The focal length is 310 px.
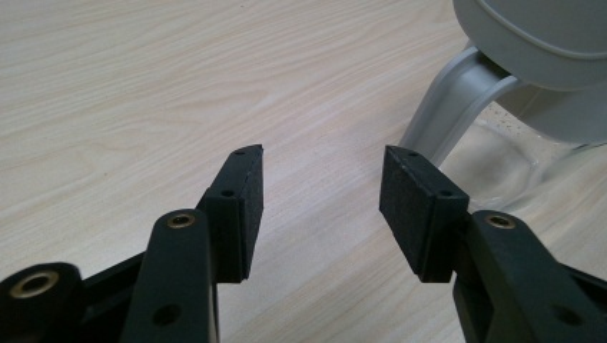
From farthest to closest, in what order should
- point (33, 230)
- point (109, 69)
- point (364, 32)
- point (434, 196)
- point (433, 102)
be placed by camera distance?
point (364, 32)
point (109, 69)
point (33, 230)
point (433, 102)
point (434, 196)

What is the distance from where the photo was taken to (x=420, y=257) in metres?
0.09

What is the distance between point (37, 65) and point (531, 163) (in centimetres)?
36.8

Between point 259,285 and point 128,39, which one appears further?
point 128,39

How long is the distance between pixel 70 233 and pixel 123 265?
4.79 inches

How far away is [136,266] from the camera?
0.07 m

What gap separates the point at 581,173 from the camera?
20.5 cm

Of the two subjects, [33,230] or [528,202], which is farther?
[528,202]

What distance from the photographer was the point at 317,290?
0.15 m

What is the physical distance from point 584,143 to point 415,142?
0.211 ft

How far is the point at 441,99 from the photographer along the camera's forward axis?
0.13 metres

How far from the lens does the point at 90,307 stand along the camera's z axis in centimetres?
6.3

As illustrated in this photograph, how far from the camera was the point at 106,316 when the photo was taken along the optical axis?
62 millimetres

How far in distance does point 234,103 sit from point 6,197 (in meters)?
0.14

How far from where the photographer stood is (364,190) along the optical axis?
187 mm

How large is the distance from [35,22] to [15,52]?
1.79 inches

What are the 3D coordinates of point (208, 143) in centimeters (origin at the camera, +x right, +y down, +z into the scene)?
(-6.2, -1.8, 20.2)

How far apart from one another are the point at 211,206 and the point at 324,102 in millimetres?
169

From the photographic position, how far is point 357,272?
0.519ft

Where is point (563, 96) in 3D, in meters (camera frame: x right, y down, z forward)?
(0.097, -0.028, 0.115)

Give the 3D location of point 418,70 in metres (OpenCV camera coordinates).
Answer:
(0.097, -0.086, 0.262)

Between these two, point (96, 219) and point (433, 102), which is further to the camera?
point (96, 219)

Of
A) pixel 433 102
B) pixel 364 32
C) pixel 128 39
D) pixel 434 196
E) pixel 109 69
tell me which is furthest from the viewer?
pixel 364 32
